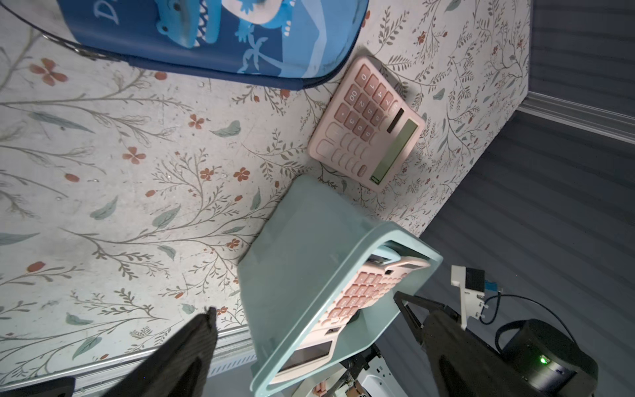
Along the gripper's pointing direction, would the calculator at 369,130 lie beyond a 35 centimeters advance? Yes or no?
No.
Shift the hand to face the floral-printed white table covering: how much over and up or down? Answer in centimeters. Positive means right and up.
(-14.3, 2.4)
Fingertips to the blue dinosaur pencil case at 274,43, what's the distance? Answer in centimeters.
17.5
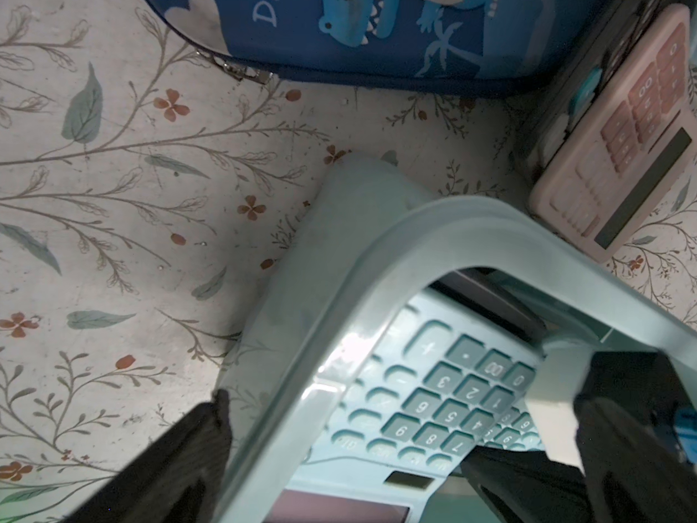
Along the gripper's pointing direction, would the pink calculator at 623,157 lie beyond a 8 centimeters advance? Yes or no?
Yes.
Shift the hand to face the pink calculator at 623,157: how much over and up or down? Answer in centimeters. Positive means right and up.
(13.8, 1.1)
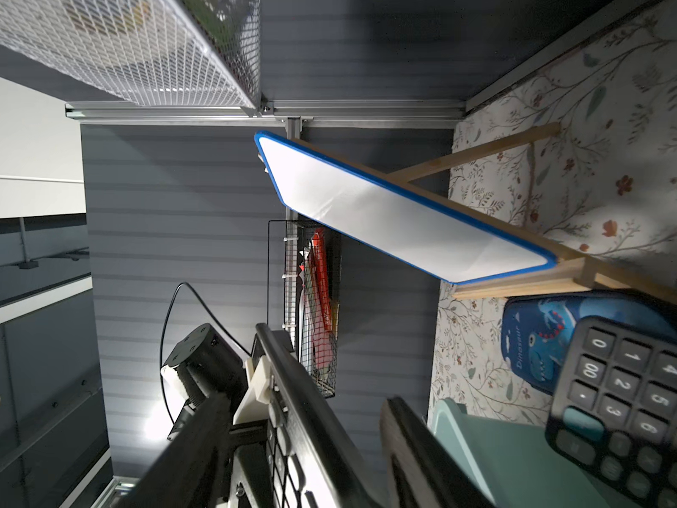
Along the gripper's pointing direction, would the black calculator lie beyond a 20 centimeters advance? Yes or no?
No.
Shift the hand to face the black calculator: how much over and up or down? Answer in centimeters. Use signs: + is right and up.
(22.9, -9.8)
